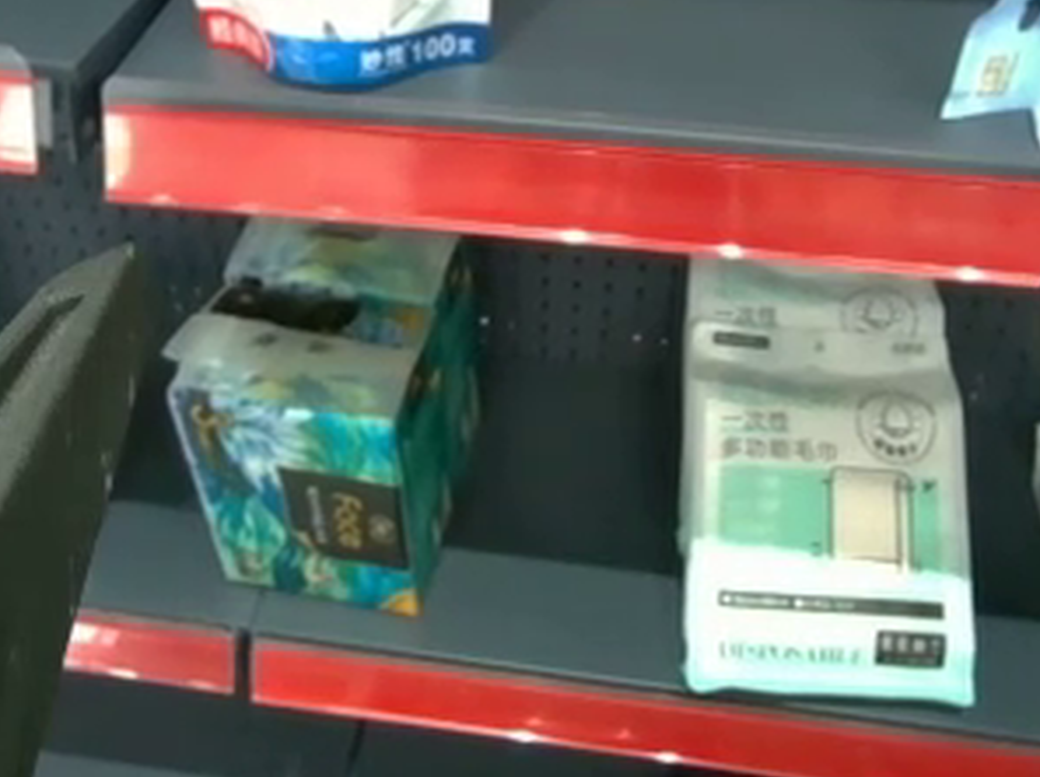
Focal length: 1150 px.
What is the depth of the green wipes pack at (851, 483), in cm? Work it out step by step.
Real size ~ 16.9 cm
Endpoints: (684, 483), (964, 483)
Size in pixels = 964 - 684 = 280 px
Distance = focal length * real size / size in pixels = 1150 * 16.9 / 280 = 69.4 cm
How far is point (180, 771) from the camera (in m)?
0.966
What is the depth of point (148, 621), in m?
0.693
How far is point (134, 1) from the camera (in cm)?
48.8
